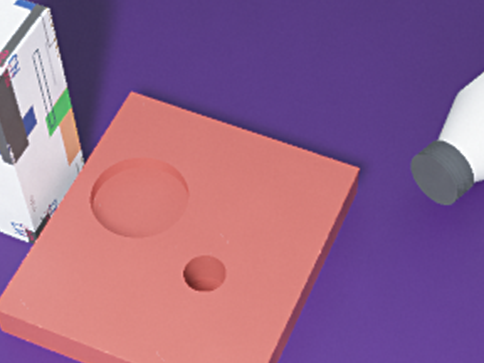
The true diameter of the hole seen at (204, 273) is 2.0 cm.
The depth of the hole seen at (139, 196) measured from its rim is 0.8 cm.
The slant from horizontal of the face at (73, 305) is 0°.
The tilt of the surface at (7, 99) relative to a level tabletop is 90°.
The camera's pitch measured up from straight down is 37°.
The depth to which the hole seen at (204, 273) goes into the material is 2.1 cm.
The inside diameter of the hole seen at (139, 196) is 4.9 cm.
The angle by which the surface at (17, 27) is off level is 1°.
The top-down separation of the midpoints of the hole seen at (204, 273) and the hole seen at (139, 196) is 5.6 cm.
